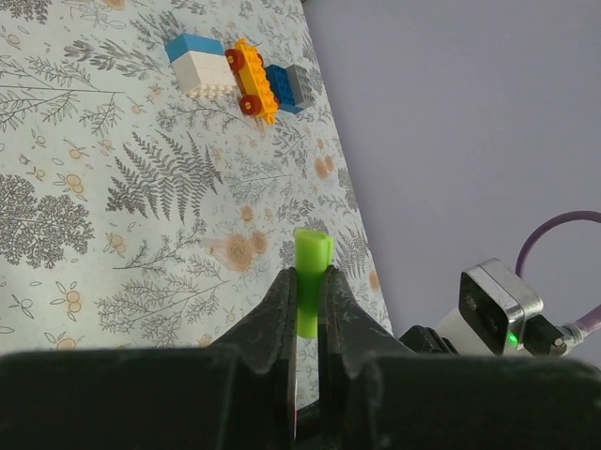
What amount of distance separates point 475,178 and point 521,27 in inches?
10.04

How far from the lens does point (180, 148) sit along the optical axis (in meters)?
0.446

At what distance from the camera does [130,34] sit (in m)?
0.429

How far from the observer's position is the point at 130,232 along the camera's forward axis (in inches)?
14.55

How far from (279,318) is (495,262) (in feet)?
0.577

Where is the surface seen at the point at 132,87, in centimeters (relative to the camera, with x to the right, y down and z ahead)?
(-16.8, -13.8, 41.4)

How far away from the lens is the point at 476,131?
695 mm

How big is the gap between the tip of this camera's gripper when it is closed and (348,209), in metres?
0.616

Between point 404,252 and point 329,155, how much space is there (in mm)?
240

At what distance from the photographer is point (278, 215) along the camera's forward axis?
0.565 metres

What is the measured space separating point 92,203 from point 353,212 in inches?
19.89

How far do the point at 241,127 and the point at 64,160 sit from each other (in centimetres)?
25.3

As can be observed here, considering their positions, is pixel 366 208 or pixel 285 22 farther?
pixel 366 208

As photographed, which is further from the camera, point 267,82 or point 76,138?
point 267,82

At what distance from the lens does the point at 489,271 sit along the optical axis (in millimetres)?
222

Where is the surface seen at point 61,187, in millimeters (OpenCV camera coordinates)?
(-190, -30, 329)

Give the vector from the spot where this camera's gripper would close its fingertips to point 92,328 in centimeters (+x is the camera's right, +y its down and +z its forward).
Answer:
(-16.7, 6.1, 17.1)

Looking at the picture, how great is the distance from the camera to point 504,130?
0.672m

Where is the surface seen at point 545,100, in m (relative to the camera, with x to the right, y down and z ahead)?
(0.400, -0.203, 0.638)

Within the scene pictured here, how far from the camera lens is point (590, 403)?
30mm

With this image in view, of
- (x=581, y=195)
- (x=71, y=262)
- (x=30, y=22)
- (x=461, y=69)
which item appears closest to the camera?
(x=71, y=262)

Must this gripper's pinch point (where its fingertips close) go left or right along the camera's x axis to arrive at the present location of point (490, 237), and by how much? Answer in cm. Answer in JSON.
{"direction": "right", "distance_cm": 33.3}

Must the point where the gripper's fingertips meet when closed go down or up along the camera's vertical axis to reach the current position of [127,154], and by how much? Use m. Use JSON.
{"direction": "up", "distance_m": 0.087}

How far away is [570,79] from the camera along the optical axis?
617 millimetres

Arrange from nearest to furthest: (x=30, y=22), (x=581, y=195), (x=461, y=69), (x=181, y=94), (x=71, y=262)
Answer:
(x=71, y=262)
(x=30, y=22)
(x=181, y=94)
(x=581, y=195)
(x=461, y=69)

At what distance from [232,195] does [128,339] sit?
0.697 feet

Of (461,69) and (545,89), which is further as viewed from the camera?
(461,69)
